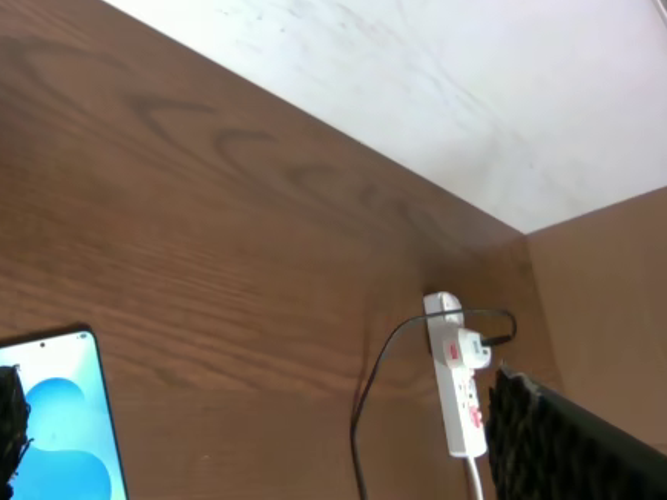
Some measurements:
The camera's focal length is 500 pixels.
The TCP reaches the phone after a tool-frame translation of 12 centimetres left, 21 centimetres down and 14 centimetres forward.
